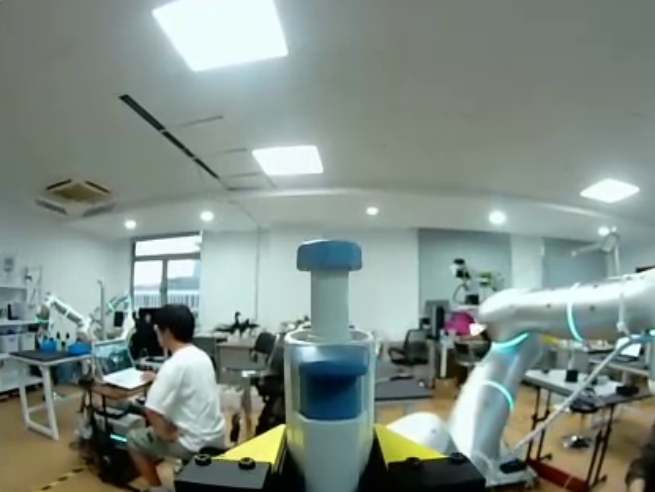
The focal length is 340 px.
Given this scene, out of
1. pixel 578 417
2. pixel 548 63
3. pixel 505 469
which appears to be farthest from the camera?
pixel 578 417

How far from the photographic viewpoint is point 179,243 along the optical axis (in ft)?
17.802

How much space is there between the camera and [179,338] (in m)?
1.668

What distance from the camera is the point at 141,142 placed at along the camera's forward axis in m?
2.542

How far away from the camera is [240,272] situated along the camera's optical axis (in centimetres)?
531.4

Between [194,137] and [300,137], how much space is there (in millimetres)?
911

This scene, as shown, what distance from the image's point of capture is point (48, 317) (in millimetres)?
1978

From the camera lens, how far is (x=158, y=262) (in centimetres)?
538.4

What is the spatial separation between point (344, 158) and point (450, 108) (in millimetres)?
1254

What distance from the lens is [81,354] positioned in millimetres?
2369

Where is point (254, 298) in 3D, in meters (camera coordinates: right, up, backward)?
(-1.157, -0.827, -5.217)

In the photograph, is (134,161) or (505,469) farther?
(134,161)

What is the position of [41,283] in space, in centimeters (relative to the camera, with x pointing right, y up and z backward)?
(-414.8, -31.2, -355.4)

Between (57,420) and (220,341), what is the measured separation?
2381 mm

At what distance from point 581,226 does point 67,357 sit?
6983 mm

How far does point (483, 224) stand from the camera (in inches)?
197.29

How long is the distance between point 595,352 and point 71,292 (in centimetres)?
745.8

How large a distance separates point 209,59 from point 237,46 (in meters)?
0.194

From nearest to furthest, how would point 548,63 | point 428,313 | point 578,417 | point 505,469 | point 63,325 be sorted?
1. point 548,63
2. point 505,469
3. point 578,417
4. point 63,325
5. point 428,313

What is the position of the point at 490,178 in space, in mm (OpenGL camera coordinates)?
(1814, 818, -3442)

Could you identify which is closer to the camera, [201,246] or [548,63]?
[548,63]

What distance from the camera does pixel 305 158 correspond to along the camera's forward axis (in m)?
3.159

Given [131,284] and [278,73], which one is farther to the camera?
[131,284]
